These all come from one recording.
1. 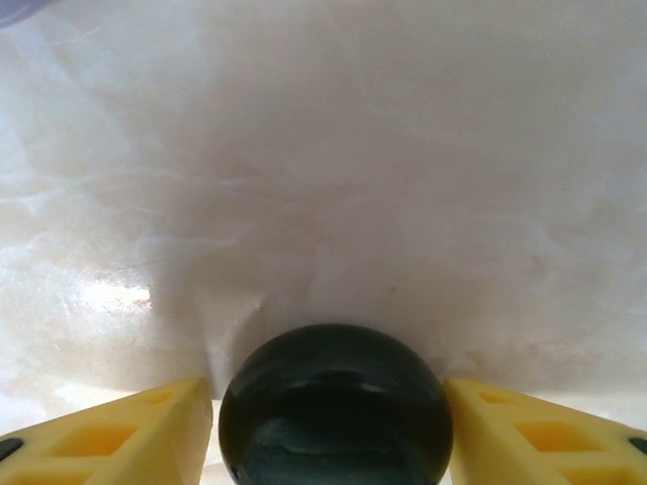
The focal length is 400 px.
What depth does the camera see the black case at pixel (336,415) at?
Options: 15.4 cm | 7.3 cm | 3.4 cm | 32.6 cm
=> 7.3 cm
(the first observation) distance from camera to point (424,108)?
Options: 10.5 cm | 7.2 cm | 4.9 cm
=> 7.2 cm
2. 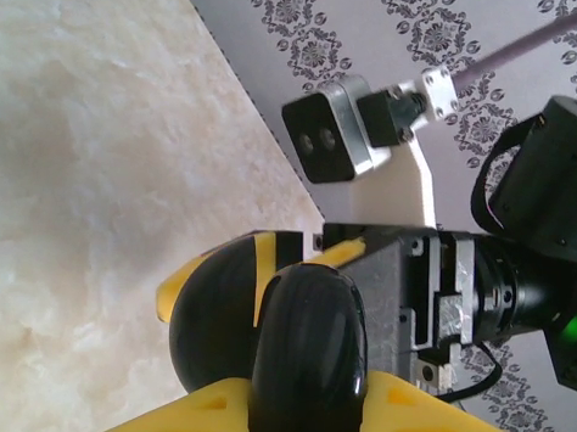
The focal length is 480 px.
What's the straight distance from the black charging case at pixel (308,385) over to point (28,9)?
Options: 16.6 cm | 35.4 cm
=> 35.4 cm
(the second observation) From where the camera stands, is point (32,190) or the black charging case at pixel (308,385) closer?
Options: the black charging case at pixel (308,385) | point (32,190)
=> the black charging case at pixel (308,385)
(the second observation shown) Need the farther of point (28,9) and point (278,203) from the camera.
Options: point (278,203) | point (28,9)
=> point (278,203)
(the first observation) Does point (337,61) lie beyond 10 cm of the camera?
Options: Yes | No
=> No
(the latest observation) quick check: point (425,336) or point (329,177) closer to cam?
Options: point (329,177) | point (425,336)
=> point (425,336)
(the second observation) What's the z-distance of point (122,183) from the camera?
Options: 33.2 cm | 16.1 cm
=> 33.2 cm
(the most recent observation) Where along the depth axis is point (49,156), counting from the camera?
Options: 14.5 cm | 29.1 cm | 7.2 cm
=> 29.1 cm
